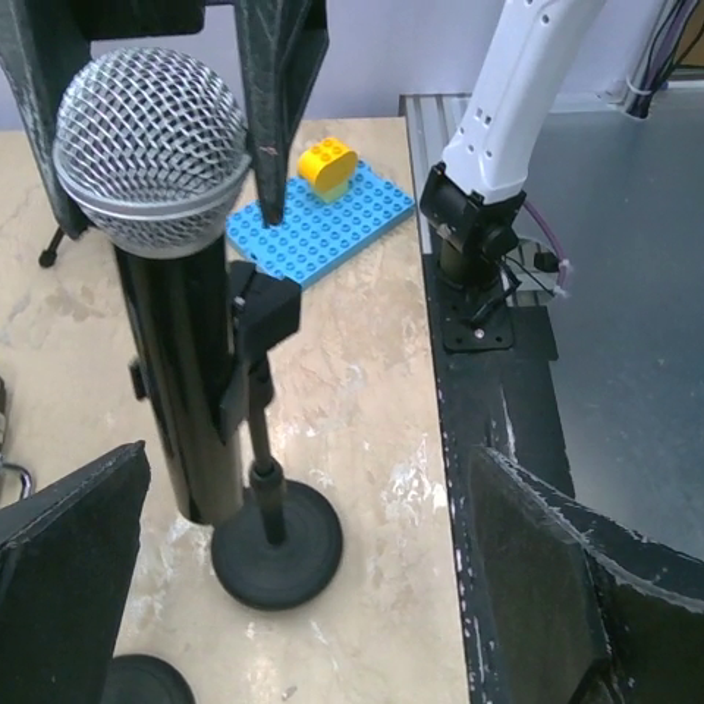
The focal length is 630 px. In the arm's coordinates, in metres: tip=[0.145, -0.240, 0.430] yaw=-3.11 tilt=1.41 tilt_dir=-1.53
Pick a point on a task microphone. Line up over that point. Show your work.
Task microphone: pixel (151, 162)
Where the gripper would land: (357, 668)
Gap right in the picture ≈ -0.035 m
Gap up in the picture ≈ 0.062 m
Picture right, in the arm's axes = (cos(yaw), sin(yaw)) = (cos(-3.11), sin(-3.11)) = (-1.000, -0.032)
Picture up, in the arm's axes = (-sin(yaw), cos(yaw)) = (0.032, -1.000)
Move = gap right · picture right + gap up · picture up = -0.035 · (-1.000, -0.032) + 0.062 · (0.032, -1.000) = (0.037, -0.061) m
Target = tip + move = (0.145, -0.240) + (0.037, -0.061) = (0.182, -0.301) m
Length of the move = √(0.037² + (-0.061)²) = 0.071 m
Already lined up (within 0.02 m)? 0.071 ≥ 0.02, so no
